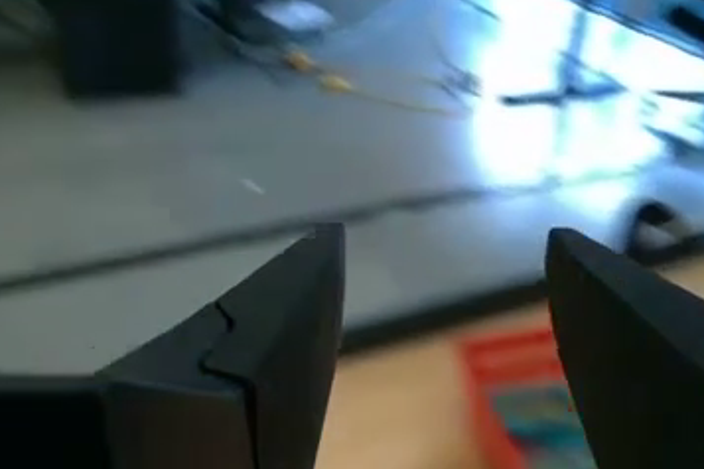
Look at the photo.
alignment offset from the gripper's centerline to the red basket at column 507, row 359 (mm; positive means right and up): +75, -238
